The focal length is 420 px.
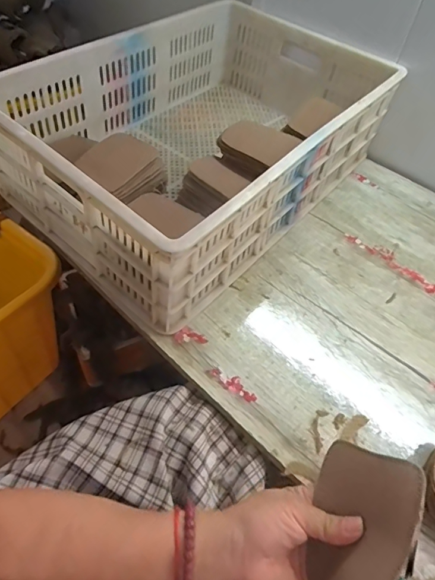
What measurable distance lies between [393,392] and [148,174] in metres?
0.442

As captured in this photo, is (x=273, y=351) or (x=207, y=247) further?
(x=273, y=351)

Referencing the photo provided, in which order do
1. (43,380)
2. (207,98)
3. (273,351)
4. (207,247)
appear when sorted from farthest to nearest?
(43,380), (207,98), (273,351), (207,247)

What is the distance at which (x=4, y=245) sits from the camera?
121.2 centimetres

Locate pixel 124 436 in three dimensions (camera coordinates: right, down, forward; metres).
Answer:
(-0.109, 0.168, 0.503)

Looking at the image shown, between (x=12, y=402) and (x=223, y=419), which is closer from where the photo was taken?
(x=223, y=419)

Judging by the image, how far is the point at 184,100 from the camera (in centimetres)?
95.0

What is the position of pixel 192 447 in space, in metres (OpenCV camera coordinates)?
(-0.029, 0.177, 0.495)

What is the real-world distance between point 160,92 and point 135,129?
103 millimetres

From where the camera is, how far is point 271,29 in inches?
33.30

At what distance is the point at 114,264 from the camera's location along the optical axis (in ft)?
1.792

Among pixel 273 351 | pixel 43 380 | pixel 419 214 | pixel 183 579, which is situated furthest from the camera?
pixel 43 380

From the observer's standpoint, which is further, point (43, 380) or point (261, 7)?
point (43, 380)

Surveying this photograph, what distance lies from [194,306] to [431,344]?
33.8cm

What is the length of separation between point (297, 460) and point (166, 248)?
28.1 cm

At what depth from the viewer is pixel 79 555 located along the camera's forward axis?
33.2 cm

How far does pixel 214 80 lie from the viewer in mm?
994

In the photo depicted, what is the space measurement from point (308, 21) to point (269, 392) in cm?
79.0

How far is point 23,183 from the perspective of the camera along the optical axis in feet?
2.042

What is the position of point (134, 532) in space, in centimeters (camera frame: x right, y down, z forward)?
(-6.5, 18.6, 34.3)

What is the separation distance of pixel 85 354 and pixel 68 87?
22.20 inches

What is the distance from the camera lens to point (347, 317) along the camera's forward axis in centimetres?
62.4

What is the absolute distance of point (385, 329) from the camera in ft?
2.021
